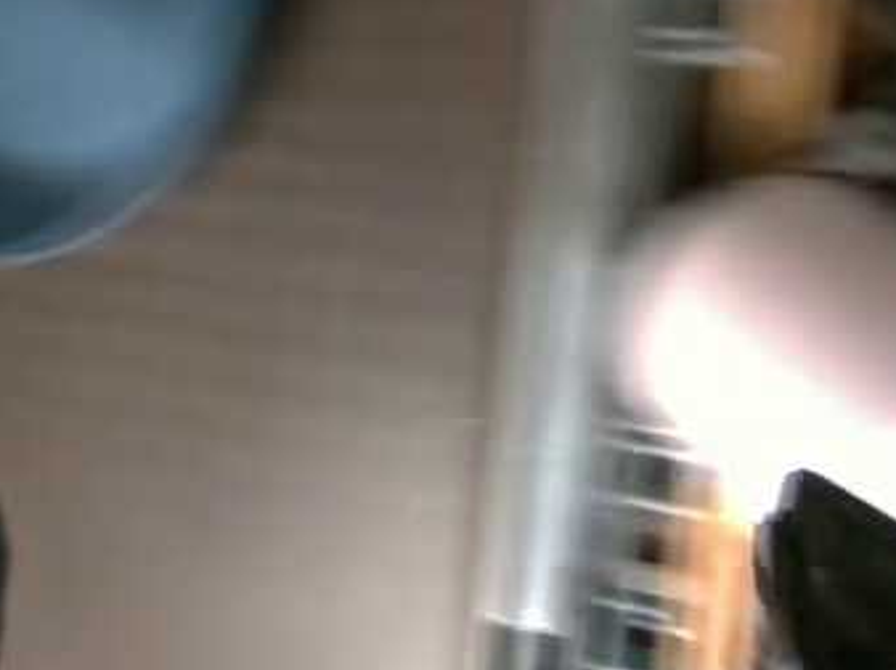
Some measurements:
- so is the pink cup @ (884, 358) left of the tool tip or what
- no
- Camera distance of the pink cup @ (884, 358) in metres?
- roughly 0.148 meters
